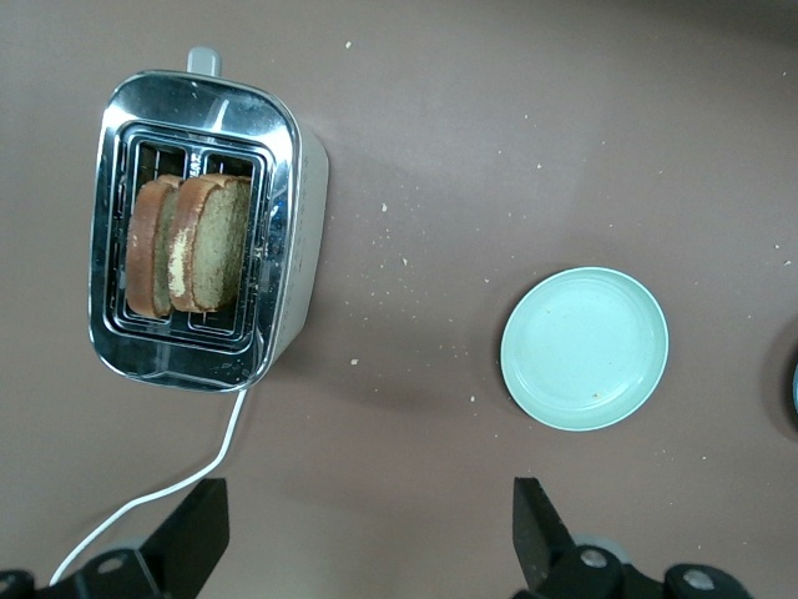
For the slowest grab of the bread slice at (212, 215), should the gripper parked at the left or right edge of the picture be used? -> right
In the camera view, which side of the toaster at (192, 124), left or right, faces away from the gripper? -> left
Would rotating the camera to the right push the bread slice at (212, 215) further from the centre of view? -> yes
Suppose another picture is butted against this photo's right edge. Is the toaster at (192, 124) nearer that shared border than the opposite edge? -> no
